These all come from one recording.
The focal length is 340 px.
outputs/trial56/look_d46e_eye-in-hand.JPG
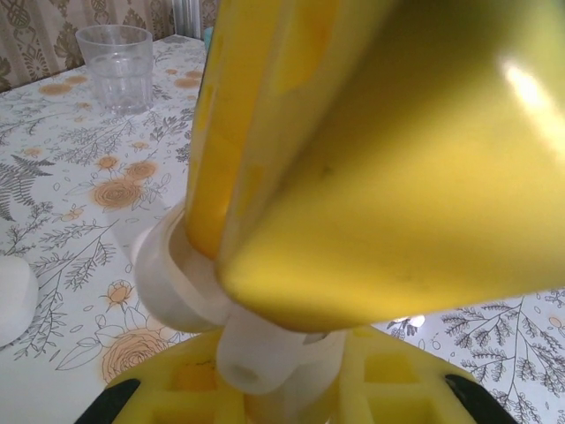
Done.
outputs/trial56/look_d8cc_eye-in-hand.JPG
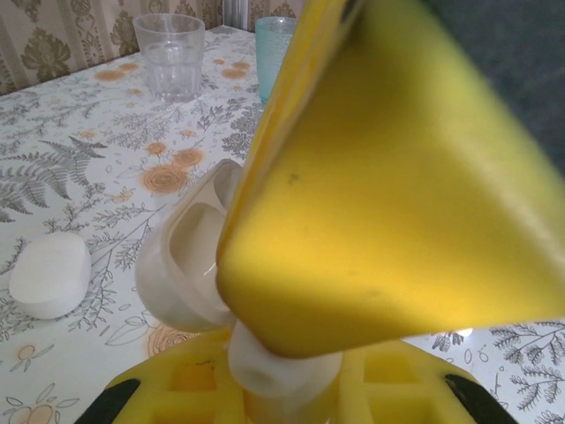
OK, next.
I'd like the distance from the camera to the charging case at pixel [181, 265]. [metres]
0.057m

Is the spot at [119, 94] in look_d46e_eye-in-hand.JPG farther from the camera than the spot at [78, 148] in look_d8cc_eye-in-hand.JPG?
yes

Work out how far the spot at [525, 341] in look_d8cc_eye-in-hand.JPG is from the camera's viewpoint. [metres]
0.245m

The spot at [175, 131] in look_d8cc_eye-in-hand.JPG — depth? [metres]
0.404m

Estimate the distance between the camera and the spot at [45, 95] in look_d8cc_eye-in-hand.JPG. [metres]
0.434m

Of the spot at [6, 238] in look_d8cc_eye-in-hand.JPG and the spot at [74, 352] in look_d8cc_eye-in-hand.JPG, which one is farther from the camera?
the spot at [6, 238] in look_d8cc_eye-in-hand.JPG

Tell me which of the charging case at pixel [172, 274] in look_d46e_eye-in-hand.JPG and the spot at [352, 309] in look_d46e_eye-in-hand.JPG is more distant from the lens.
the charging case at pixel [172, 274] in look_d46e_eye-in-hand.JPG

